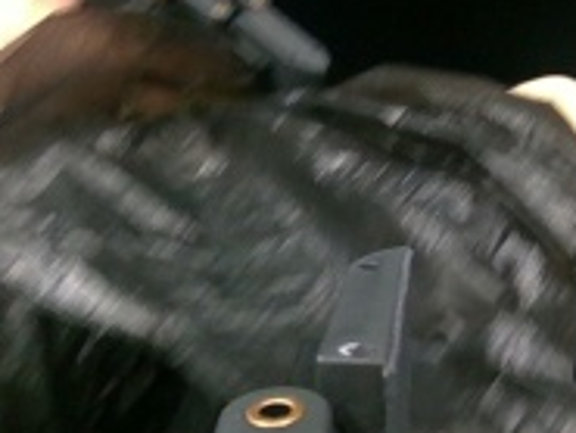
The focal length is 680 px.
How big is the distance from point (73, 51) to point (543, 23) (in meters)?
1.286

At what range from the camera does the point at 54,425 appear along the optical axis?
26.3 cm

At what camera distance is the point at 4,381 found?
25.5 cm

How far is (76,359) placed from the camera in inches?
10.37

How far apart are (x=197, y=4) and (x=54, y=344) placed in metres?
0.139

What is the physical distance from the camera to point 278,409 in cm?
7.2

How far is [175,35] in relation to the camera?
27.9cm

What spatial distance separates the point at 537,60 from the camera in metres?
1.382

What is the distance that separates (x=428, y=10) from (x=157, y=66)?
3.567 feet

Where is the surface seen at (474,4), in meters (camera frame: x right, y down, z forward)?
(0.361, -0.410, 1.282)

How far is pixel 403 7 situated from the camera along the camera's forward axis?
4.087 feet

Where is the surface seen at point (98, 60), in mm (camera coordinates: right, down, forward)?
(-65, -55, 262)

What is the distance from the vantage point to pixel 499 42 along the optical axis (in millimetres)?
1336

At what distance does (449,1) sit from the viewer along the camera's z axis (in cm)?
126.7

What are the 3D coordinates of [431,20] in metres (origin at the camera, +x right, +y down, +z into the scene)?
(0.274, -0.372, 1.274)
